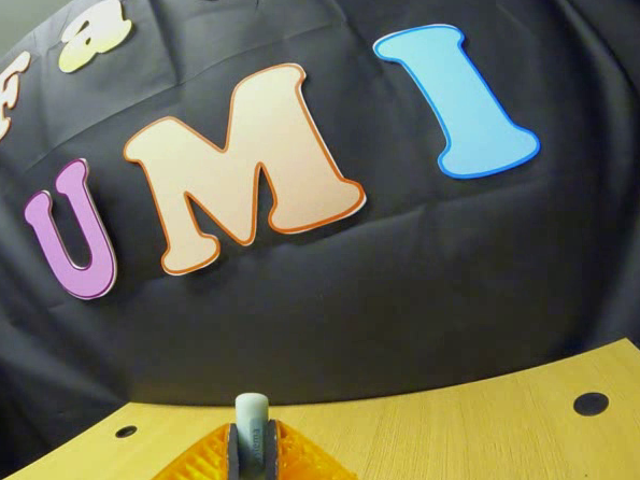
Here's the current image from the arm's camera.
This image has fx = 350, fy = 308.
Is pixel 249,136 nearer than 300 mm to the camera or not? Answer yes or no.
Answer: no
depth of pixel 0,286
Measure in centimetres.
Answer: 69.0 cm
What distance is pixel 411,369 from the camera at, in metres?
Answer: 0.518 m
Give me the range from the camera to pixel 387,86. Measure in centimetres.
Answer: 51.0 cm
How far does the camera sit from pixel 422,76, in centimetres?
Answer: 49.3 cm
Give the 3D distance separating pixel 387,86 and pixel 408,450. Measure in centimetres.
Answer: 60.4 cm
